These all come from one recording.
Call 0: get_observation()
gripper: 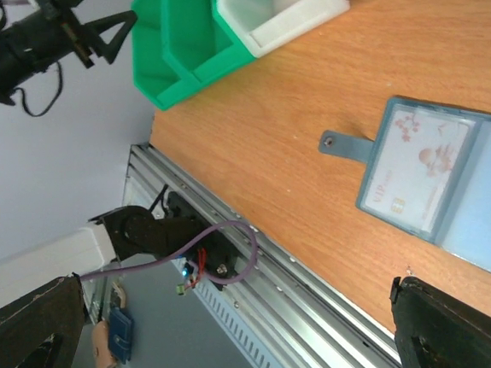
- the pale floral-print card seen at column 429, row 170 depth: 260mm.
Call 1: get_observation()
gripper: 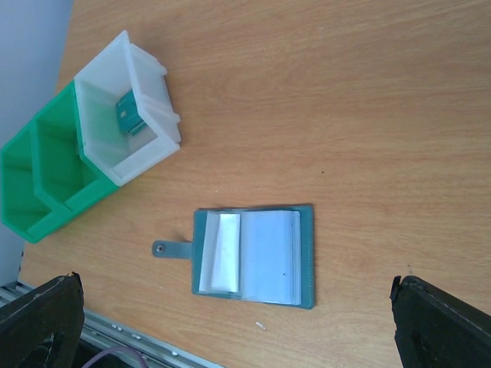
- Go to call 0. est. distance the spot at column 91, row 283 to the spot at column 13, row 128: 558mm.
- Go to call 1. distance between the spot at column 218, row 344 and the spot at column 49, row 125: 442mm.
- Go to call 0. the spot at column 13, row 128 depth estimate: 585mm.
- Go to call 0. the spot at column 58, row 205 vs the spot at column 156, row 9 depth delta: 182mm.
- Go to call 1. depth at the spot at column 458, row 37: 311mm.
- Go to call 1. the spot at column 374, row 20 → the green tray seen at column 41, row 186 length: 501mm.
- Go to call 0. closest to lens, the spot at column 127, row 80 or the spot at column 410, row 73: The spot at column 410, row 73.
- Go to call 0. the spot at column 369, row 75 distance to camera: 307mm.
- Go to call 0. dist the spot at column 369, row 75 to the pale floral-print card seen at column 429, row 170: 104mm.
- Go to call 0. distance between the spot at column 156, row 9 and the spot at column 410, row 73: 410mm.
